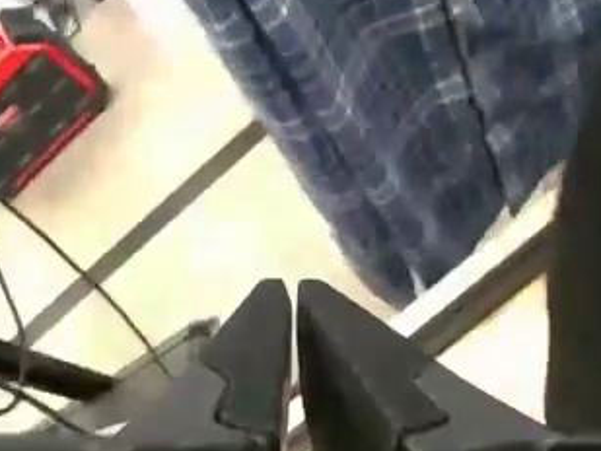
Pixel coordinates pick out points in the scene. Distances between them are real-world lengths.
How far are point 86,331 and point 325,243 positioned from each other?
68.2cm

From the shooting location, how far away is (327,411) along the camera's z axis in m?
0.09

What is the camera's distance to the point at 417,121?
1.963 ft

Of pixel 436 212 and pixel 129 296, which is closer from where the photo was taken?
pixel 436 212

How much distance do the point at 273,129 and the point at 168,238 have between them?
1.14m

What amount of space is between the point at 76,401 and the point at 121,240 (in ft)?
1.65

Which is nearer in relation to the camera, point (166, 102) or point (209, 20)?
point (209, 20)

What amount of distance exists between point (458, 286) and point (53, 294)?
146.2cm

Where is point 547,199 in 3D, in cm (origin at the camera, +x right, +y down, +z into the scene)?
(18.4, -2.0, 49.1)

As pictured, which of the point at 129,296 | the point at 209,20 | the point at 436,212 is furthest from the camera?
the point at 129,296

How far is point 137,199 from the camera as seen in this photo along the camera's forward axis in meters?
1.71

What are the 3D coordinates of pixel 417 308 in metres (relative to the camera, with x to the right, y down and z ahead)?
(0.088, 0.063, 0.498)

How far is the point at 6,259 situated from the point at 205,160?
0.72 m

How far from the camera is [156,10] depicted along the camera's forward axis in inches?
79.29

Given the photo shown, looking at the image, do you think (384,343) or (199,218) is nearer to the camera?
(384,343)

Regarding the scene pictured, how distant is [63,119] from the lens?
5.882 ft

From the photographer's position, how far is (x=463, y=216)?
686 mm

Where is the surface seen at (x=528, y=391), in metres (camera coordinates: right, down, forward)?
(0.155, 0.114, 0.452)

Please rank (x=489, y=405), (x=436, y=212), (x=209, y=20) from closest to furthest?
(x=489, y=405) < (x=209, y=20) < (x=436, y=212)

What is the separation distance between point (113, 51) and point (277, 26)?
5.734 feet

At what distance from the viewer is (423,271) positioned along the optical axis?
0.71 m

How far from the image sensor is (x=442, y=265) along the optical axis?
0.70 meters

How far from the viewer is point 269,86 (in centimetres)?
48.0
